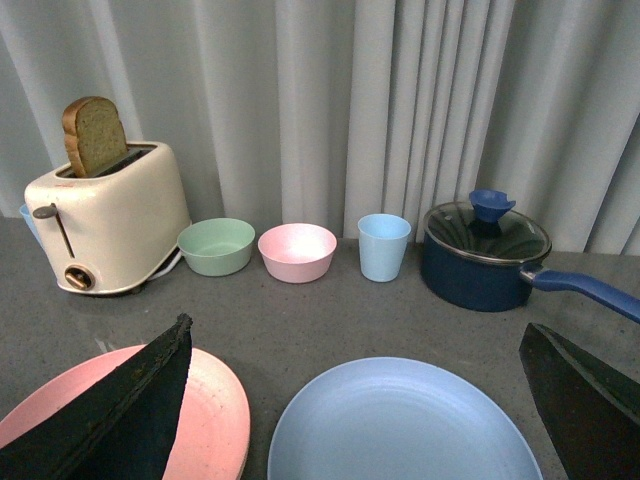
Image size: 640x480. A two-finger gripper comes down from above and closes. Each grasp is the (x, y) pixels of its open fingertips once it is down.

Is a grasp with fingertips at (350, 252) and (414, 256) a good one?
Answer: Yes

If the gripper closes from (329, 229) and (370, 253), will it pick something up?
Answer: No

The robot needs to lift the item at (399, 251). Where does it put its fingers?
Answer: [[351, 251], [412, 257]]

